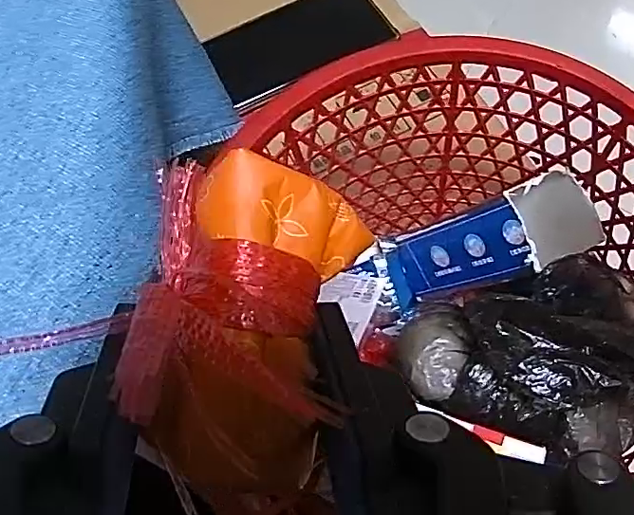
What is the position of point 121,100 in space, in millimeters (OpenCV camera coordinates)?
(-69, -55, 193)

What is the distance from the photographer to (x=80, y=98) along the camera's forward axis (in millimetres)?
193

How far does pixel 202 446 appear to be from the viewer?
98 mm

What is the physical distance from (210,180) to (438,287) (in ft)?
0.58

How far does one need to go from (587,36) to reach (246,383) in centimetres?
105.9

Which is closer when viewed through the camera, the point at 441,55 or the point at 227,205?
the point at 227,205

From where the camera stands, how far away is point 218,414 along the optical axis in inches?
3.91

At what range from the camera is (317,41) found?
408mm

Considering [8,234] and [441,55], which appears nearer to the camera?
[8,234]

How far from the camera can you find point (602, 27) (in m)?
0.94

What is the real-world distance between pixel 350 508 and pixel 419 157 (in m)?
0.24

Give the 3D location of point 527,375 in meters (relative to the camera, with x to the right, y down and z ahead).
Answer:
(0.082, 0.047, 0.213)

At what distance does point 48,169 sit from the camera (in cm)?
18.3

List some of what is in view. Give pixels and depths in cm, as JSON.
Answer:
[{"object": "blue box", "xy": [470, 251], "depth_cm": 26.4}, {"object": "black bag", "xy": [555, 356], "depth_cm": 21.0}]

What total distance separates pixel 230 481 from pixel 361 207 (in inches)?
9.27

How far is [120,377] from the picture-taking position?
0.09m

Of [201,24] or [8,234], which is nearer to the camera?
[8,234]

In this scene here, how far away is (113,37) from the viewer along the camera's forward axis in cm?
20.5
